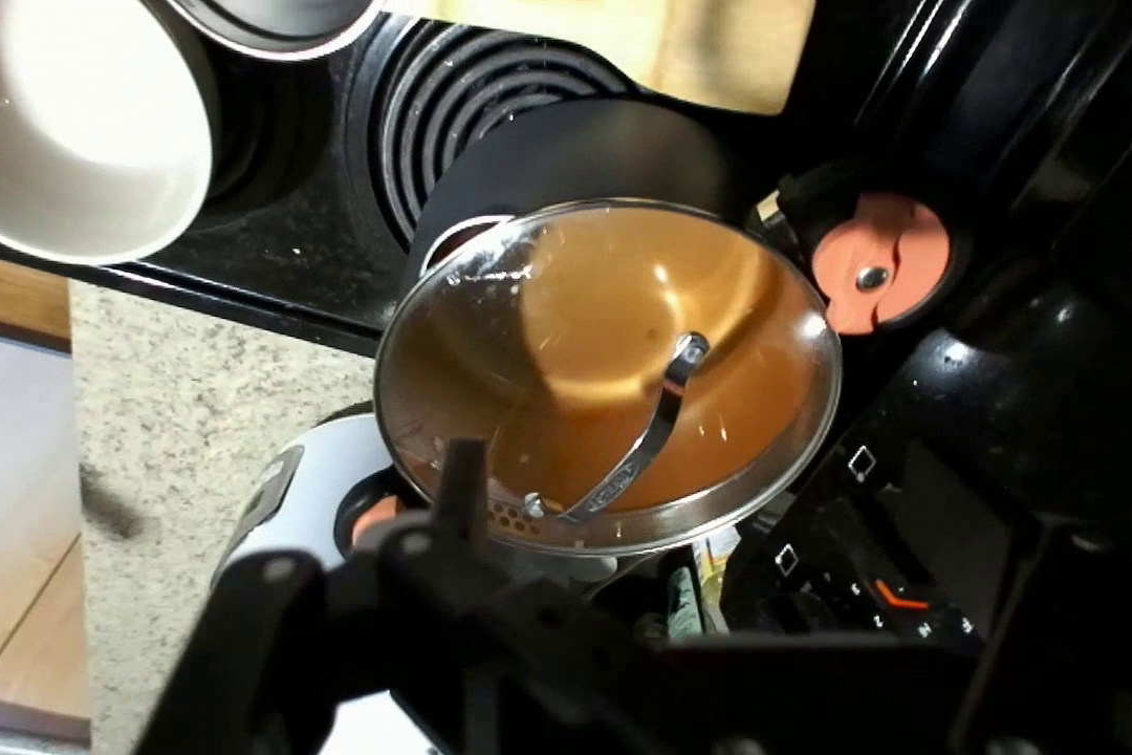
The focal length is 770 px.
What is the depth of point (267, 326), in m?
0.520
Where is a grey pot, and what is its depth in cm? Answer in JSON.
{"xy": [583, 151], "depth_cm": 35.5}
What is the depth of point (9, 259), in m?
0.492
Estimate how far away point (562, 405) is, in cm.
49.3
